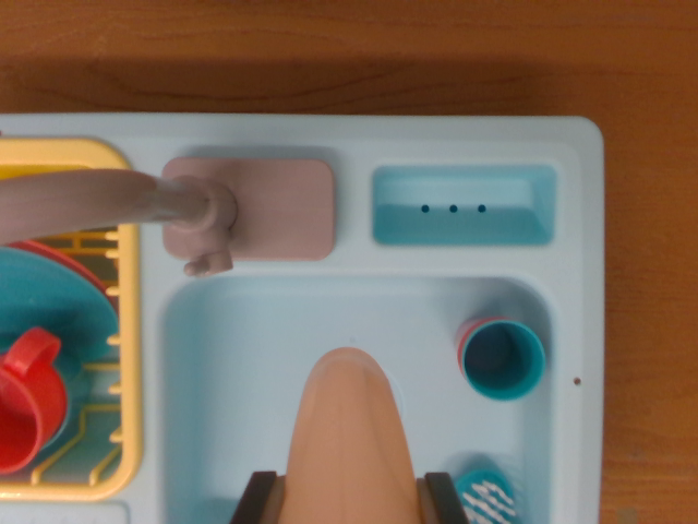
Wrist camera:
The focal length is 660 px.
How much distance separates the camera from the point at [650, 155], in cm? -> Depth: 43.4 centimetres.
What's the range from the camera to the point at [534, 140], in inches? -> Looks like 13.2 inches.
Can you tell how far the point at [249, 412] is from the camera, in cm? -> Approximately 40.5 centimetres.
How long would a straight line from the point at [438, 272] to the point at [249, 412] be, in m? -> I get 0.151 metres.
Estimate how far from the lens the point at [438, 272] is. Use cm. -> It's about 34.0 centimetres away.
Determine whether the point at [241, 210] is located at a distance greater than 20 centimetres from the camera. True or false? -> true
